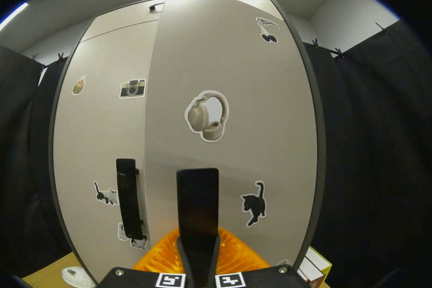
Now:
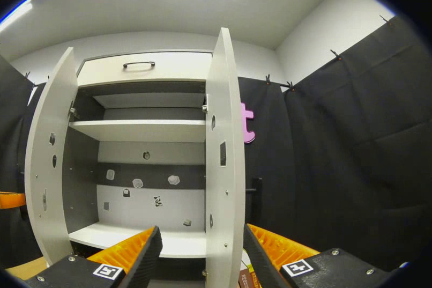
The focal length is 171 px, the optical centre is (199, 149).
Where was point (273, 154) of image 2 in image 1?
[334, 126]
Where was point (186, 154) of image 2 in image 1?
hidden
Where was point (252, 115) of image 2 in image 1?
hidden
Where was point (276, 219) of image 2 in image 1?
[333, 203]
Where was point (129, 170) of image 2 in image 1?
hidden
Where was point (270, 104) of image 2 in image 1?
[325, 70]
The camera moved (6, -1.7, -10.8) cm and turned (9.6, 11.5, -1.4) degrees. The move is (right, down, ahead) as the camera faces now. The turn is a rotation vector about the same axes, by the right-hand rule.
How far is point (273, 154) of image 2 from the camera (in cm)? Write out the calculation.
In image 1: (334, 126)
Lens distortion: too large to triangulate
Depth by eye: about 63.7 cm
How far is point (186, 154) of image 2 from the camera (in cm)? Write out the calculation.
In image 1: hidden, so can't triangulate
Depth by eye: about 44.3 cm
